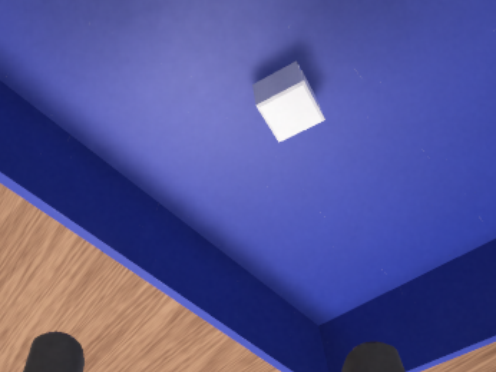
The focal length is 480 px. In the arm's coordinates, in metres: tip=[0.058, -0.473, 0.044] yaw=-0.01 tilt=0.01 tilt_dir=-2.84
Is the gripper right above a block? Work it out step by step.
Block: pixel (287, 102)
Going straight down, the gripper lands at: (210, 130)
Gap right in the picture ≈ 0.028 m
Gap up in the picture ≈ 0.026 m
Picture right, in the arm's axes = (cos(yaw), sin(yaw)) = (cos(-0.01), sin(-0.01)) = (1.000, -0.010)
Picture up, in the arm's axes = (-sin(yaw), cos(yaw)) = (0.010, 1.000)
Move = gap right × picture right + gap up × picture up = 0.028 × (1.000, -0.010) + 0.026 × (0.010, 1.000) = (0.028, 0.026) m
New position = tip + move = (0.058, -0.473) + (0.028, 0.026) = (0.086, -0.447) m
Length of the move = √(0.028² + 0.026²) = 0.038 m
Lined up (within 0.02 m)? 0.038 ≥ 0.02, so no
